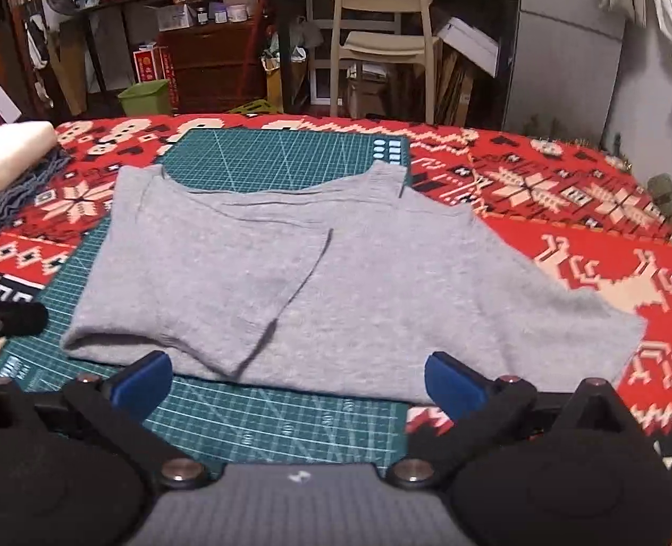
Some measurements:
Camera distance of the spot at (549,154) in centimetres?
~45.8 centimeters

closer one? the sweater @ (313,292) / the spot at (296,207)
The sweater @ (313,292)

What's the z-distance of the spot at (120,129) from the camera in centimetres?
~52.6 centimeters

Next: the spot at (294,363) or the spot at (326,50), which is closer to the camera?
The spot at (294,363)

Say which is more distant from the camera: the spot at (416,20) or the spot at (476,217).
The spot at (416,20)

